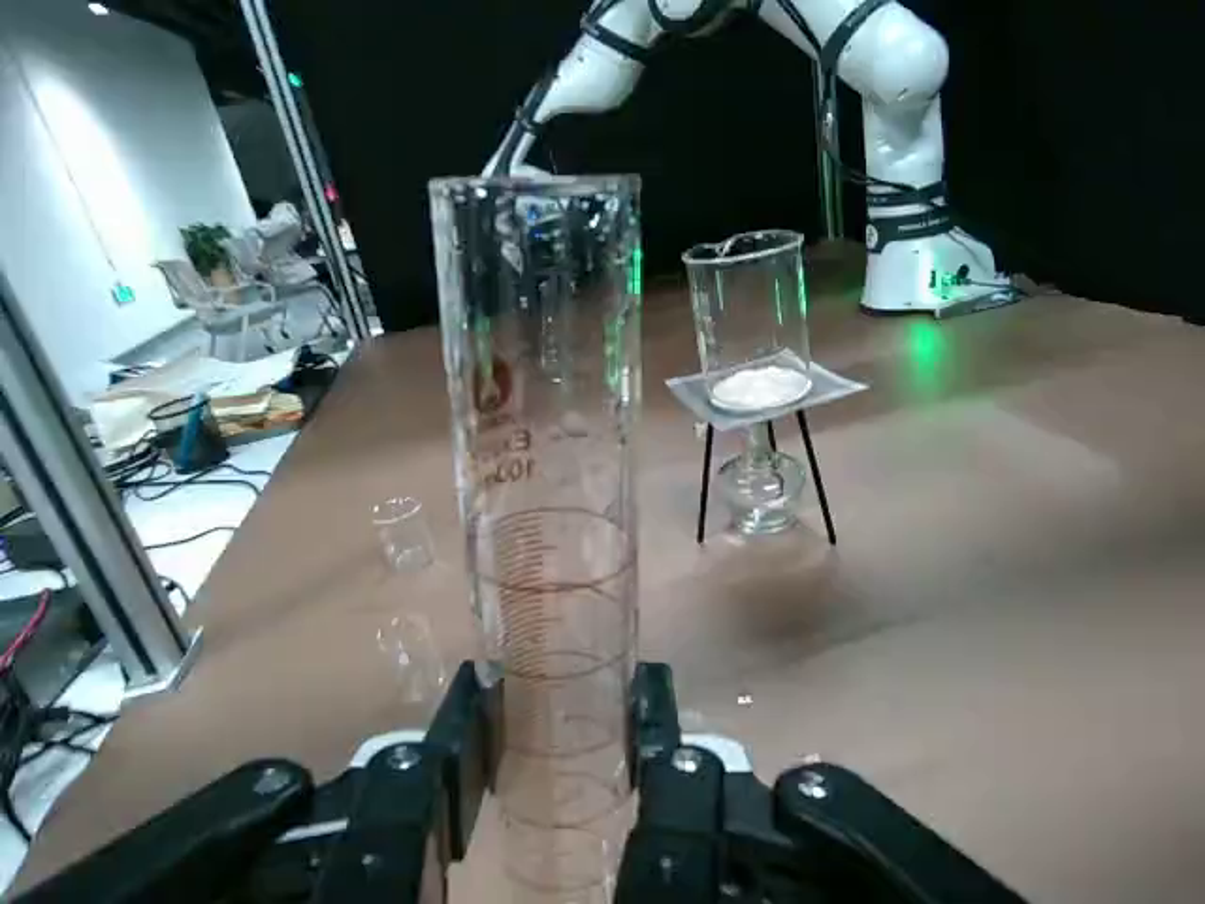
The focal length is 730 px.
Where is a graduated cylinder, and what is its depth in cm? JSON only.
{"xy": [537, 471], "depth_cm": 12.0}
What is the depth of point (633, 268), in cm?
11.5
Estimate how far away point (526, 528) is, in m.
0.123
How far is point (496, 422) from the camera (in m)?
0.118
